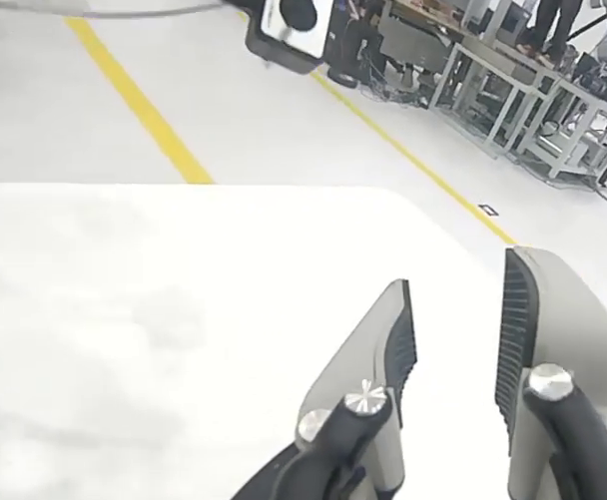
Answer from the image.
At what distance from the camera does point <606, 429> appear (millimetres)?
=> Roughly 64 millimeters
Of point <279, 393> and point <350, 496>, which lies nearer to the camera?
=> Point <350, 496>
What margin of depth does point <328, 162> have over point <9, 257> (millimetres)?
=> Roughly 2096 millimeters
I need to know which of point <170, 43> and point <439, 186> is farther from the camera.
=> Point <170, 43>
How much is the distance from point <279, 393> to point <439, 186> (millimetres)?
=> Roughly 2573 millimeters
